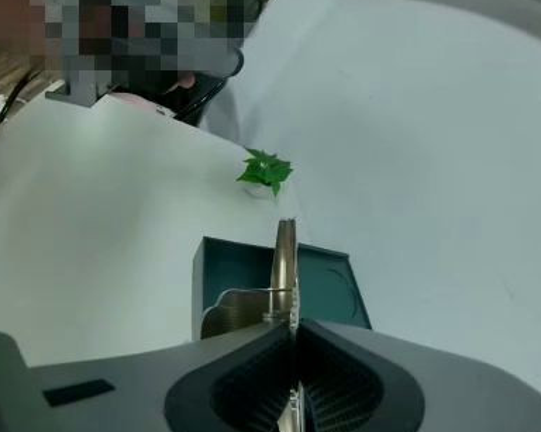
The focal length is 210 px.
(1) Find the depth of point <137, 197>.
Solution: About 0.296 meters
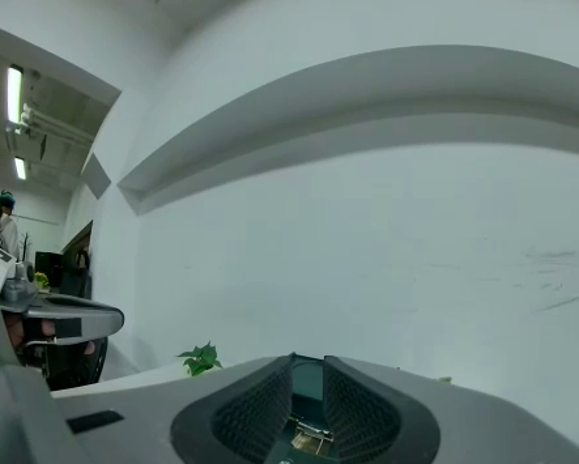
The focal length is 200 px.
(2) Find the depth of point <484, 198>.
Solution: About 0.307 meters
